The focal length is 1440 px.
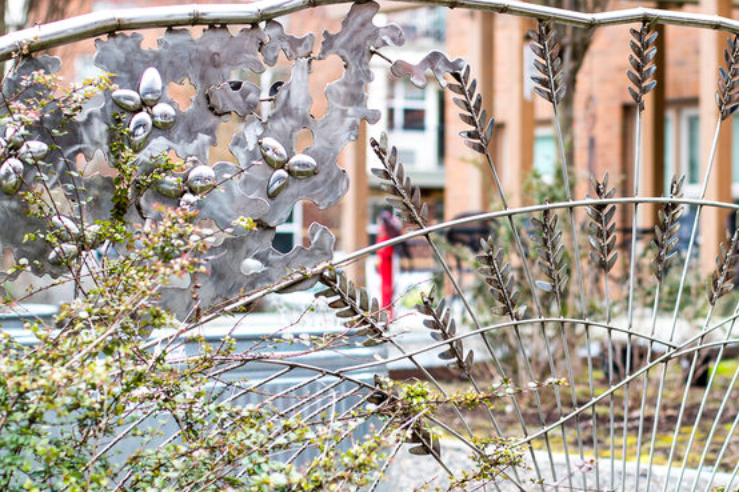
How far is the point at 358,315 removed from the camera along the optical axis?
2.90 meters

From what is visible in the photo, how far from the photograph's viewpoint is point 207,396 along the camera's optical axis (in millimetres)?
2498

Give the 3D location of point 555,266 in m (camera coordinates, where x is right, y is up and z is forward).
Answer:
(0.40, -0.04, 3.10)

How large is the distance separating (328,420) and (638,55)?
1.15m

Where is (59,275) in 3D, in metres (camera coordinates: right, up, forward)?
(-0.58, -0.06, 2.75)

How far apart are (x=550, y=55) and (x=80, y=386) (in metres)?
1.43

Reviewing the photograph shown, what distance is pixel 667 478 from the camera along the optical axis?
10.7 ft

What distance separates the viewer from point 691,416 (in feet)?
23.0

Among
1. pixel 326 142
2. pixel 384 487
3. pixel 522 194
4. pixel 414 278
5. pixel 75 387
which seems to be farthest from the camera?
pixel 414 278

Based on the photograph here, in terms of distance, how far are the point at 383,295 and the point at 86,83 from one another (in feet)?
27.9

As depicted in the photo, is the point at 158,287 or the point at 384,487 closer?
the point at 158,287

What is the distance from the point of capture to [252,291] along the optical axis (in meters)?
2.80

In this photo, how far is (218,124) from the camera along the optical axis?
281cm

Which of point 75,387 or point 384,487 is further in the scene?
point 384,487

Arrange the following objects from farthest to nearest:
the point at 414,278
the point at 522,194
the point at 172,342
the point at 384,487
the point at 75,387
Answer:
the point at 414,278 > the point at 522,194 > the point at 384,487 > the point at 172,342 > the point at 75,387

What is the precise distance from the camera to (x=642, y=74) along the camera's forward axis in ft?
10.3

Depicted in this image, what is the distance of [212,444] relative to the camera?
2.29m

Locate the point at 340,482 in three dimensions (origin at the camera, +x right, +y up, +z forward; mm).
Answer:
(-46, -375, 2280)

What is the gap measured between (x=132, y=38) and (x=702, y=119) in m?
9.66

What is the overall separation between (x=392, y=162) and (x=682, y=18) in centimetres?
69

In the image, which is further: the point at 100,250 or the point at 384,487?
the point at 384,487

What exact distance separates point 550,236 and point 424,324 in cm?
42

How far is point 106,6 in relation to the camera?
28.7 metres
